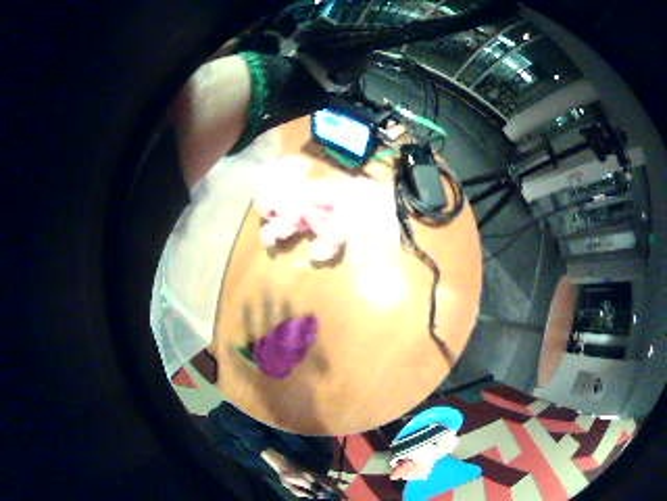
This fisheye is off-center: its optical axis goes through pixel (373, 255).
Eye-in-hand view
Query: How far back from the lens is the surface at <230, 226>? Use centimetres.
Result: 20.7 centimetres
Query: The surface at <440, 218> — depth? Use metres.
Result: 0.287 metres
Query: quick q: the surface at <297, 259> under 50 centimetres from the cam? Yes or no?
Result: yes
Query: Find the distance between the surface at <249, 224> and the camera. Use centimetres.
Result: 22.6 centimetres
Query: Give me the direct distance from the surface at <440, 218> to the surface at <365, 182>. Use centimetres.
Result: 16.0 centimetres
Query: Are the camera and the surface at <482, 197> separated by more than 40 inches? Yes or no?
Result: no
